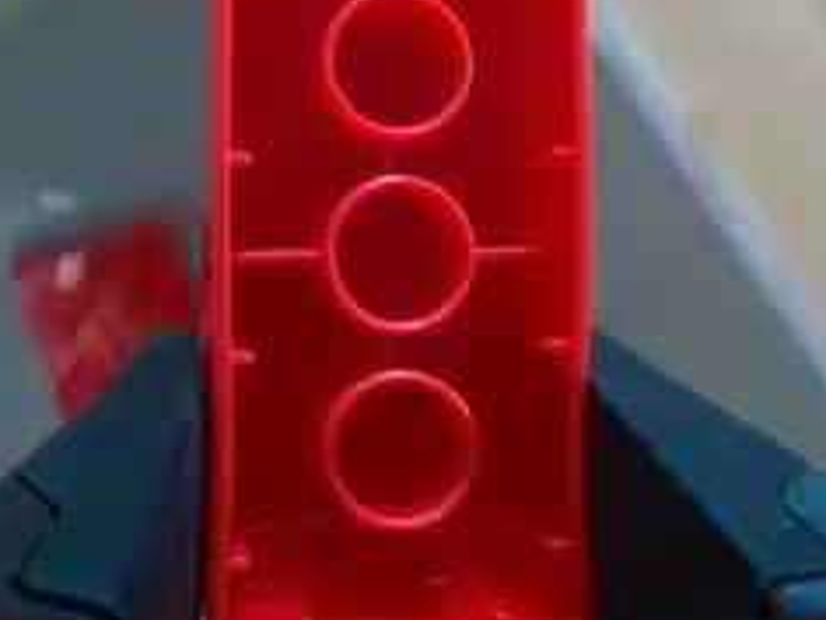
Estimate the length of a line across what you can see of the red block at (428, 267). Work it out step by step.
True span ≈ 3.0 cm
Edge pixels: (211, 267), (589, 267)
Span in the image = 589 - 211 = 378 px
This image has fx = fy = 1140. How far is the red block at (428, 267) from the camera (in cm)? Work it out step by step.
Depth = focal length * true span / span in the image = 1140 * 3.0 / 378 = 9.0 cm
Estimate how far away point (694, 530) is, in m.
0.07
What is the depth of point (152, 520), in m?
0.07
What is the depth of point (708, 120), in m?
0.25
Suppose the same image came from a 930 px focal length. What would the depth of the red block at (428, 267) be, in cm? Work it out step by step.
Depth = focal length * true span / span in the image = 930 * 3.0 / 378 = 7.4 cm
